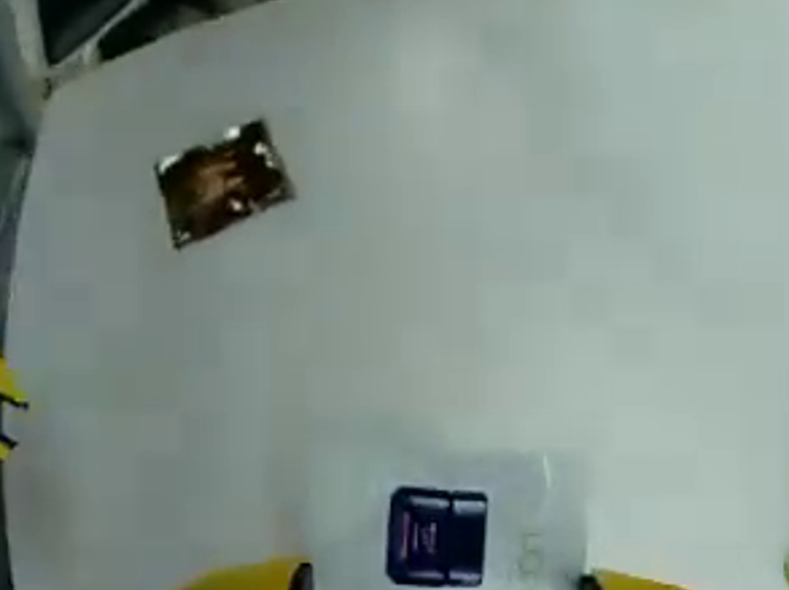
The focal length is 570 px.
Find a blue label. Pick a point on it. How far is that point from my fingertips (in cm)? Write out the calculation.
Where the fingertips would meet: pixel (480, 543), depth: about 12.8 cm
Blue label: pixel (434, 567), depth: about 11.3 cm
Ahead = object depth - fingertip depth = 11.3 - 12.8 = -1.5 cm
Right of the fingertips: about -1.1 cm
Down from the fingertips: about -0.1 cm
Distance = sqrt(ahead^2 + right^2 + down^2) = sqrt((-1.5)^2 + (-1.1)^2 + (-0.1)^2) = 1.9 cm
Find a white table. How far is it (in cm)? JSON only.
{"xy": [666, 176], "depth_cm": 24.8}
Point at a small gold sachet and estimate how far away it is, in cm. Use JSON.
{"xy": [224, 181], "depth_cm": 25.9}
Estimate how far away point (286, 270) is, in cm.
23.1
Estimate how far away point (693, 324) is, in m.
0.209
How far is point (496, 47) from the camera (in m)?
0.303
